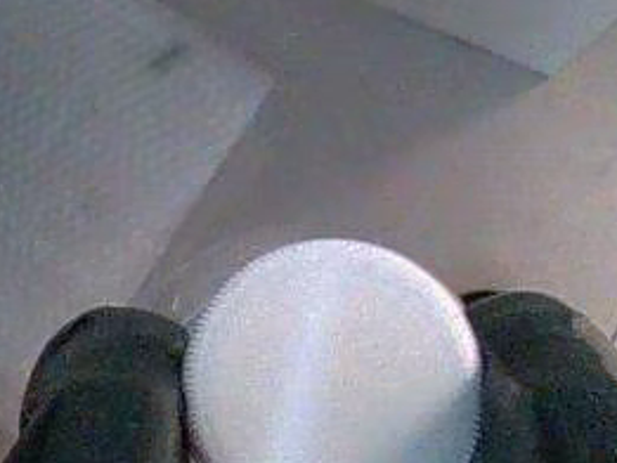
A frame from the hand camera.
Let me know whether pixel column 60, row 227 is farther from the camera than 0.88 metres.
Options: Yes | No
No
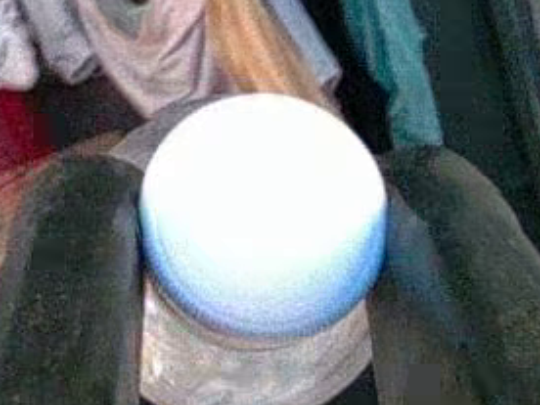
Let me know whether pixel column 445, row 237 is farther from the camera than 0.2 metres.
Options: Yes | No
No
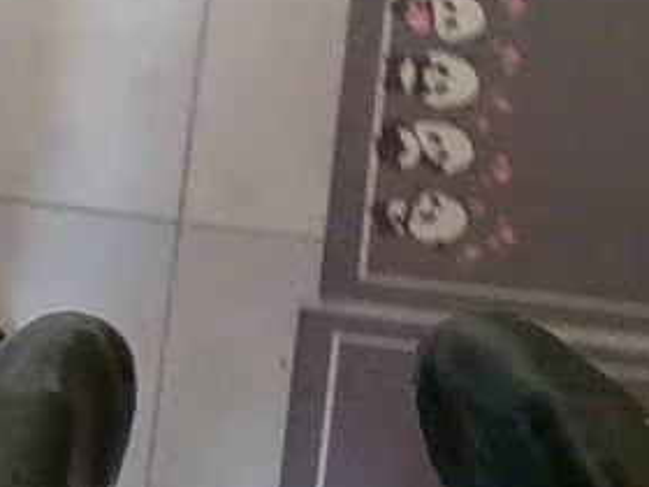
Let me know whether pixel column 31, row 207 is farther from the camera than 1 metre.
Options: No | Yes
No
